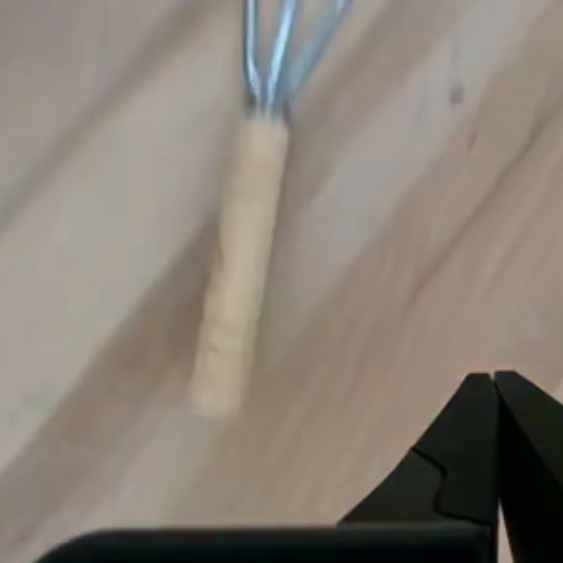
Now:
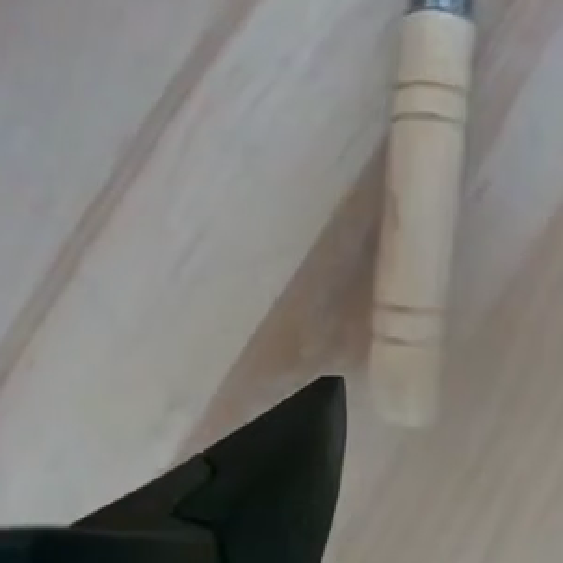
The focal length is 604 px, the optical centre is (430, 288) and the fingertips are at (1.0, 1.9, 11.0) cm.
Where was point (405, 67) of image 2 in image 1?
[236, 160]
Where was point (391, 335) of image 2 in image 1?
[211, 346]
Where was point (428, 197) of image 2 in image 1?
[247, 252]
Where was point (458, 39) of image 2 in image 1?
[276, 143]
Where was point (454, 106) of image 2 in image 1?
[271, 189]
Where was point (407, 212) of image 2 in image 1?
[230, 260]
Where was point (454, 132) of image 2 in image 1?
[270, 207]
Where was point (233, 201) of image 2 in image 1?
[91, 247]
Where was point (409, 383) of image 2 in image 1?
[223, 380]
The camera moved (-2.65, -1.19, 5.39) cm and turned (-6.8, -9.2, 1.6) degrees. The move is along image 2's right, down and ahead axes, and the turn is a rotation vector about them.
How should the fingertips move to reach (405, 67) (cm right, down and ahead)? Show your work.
Match in image 1: (236, 160)
Lens distortion: small
With the camera's turn undone = (236, 160) rotated by (6.8, 9.2, -1.6) degrees = (330, 93)
Parallax in x = 330 − 405 = -75 px
Pixels from centre = 330 − 430 = -100 px
Depth = (focal length × move right − pixels from centre × move ahead) ÷ parallax = (604 × (-2.65) − (-100) × 5.39) ÷ (-75) = (-1600.6 − (-539)) ÷ (-75) = -1061.6 ÷ (-75) = 14.2 cm
Right of the camera = (x − centre x) × depth ÷ focal length = (405 − 430) × 14.2 ÷ 604 = -0.6 cm
Down from the camera = (y − centre y) × depth ÷ focal length = (67 − 288) × 14.2 ÷ 604 = -5.2 cm
From the fingertips = (right, down, depth) − fingertips = (-0.6, -5.2, 14.2) − (1.0, 1.9, 11.0) = (-1.6, -7.1, 3.2) cm
Between the fingers? no
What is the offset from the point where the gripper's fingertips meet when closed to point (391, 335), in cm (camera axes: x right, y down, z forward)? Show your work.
Match in image 1: (211, 346)
Lens distortion: small
With the camera's turn undone = (211, 346) rotated by (6.8, 9.2, -1.6) degrees = (317, 278)
Parallax in x = 317 − 391 = -74 px
Pixels from centre = 317 − 430 = -113 px
Depth = (focal length × move right − pixels from centre × move ahead) ÷ parallax = (604 × (-2.65) − (-113) × 5.39) ÷ (-74) = (-1600.6 − (-609.07)) ÷ (-74) = -991.53 ÷ (-74) = 13.4 cm
Right of the camera = (x − centre x) × depth ÷ focal length = (391 − 430) × 13.4 ÷ 604 = -0.9 cm
Down from the camera = (y − centre y) × depth ÷ focal length = (335 − 288) × 13.4 ÷ 604 = 1.0 cm
From the fingertips = (right, down, depth) − fingertips = (-0.9, 1.0, 13.4) − (1.0, 1.9, 11.0) = (-1.9, -0.9, 2.4) cm
Between the fingers? no
